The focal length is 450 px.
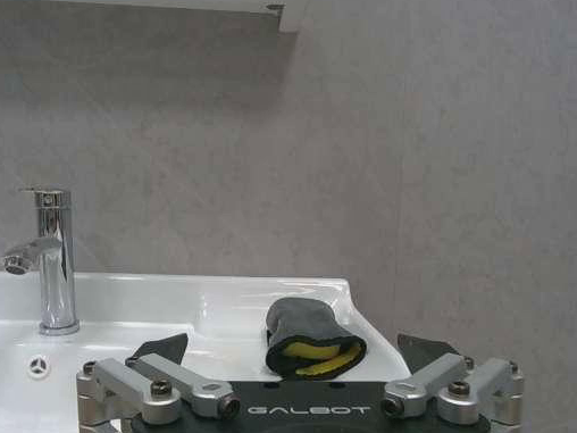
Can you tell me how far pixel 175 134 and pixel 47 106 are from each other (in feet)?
0.610

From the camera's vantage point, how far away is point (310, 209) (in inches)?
26.37

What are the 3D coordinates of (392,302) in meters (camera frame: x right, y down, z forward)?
(0.162, 0.135, 0.689)

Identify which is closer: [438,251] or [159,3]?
[159,3]

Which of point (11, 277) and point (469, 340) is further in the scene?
point (469, 340)

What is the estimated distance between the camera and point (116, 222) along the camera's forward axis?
641mm

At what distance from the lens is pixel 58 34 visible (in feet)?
2.045

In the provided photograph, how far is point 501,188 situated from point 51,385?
0.692 metres

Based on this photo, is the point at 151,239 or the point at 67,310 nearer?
the point at 67,310

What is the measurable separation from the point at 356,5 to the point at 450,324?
0.507 metres

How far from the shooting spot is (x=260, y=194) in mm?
661

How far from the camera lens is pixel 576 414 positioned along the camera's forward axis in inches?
28.52

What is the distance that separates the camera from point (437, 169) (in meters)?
0.687

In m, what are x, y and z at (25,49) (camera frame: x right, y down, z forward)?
(-0.372, -0.236, 0.619)

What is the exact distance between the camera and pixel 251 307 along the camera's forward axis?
0.626 meters

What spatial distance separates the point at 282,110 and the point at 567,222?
0.482m

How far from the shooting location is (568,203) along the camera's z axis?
71.0cm

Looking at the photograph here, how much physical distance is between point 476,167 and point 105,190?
22.07 inches

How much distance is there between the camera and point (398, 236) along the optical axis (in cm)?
68.6

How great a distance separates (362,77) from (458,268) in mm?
328

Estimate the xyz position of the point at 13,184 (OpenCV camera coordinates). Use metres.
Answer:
(-0.399, -0.046, 0.624)
